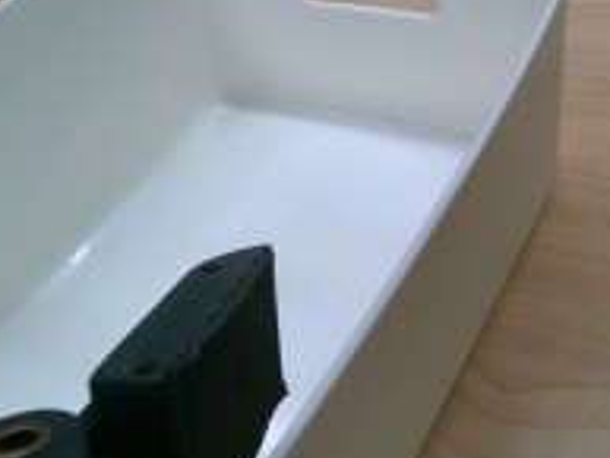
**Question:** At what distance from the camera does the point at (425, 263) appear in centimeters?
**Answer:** approx. 15.6 cm

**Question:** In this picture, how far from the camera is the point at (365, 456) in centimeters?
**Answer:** approx. 16.3 cm

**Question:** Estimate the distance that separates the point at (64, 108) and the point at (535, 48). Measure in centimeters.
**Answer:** approx. 20.4 cm

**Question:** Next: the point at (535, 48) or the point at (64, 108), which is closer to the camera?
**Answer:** the point at (535, 48)

